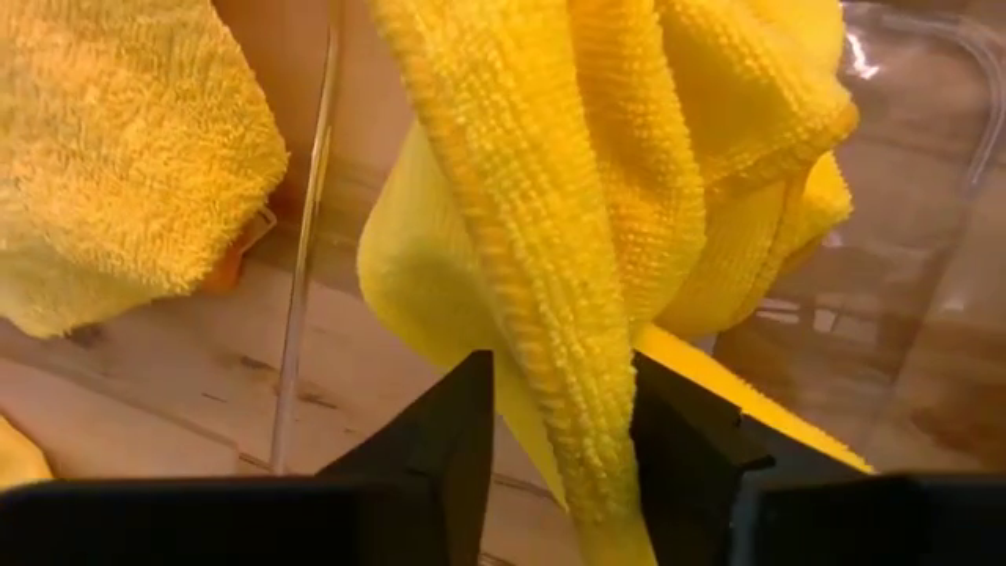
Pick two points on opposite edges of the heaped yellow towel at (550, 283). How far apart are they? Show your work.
Physical size ≈ 9.7 cm
Edge pixels: (362, 283), (769, 283)
Apparent size = 769 - 362 = 407 px
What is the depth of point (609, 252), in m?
0.082
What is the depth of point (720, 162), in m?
0.099
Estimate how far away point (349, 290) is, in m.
0.209
